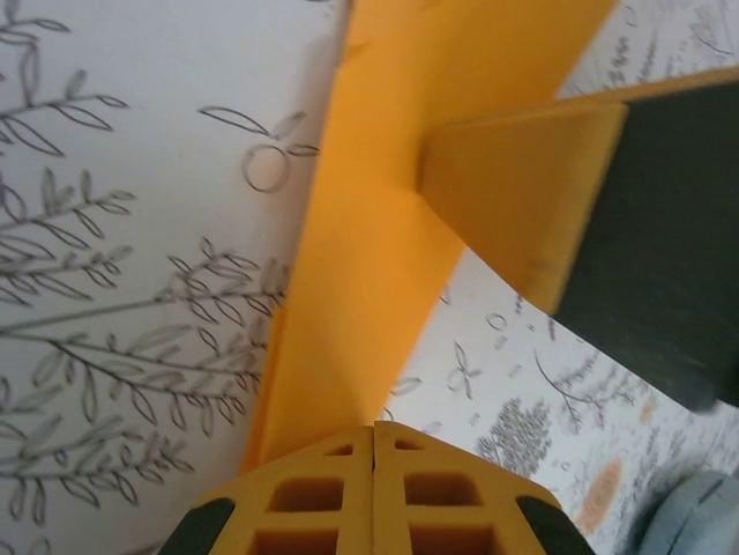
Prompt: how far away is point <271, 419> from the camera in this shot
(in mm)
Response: 90mm.

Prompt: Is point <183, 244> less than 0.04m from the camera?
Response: no

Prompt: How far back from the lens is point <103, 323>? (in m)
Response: 0.068m, roughly.

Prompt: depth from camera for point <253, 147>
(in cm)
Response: It's 7.6cm away.

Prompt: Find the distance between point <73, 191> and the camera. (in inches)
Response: About 2.4in.

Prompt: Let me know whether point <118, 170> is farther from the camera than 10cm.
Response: no

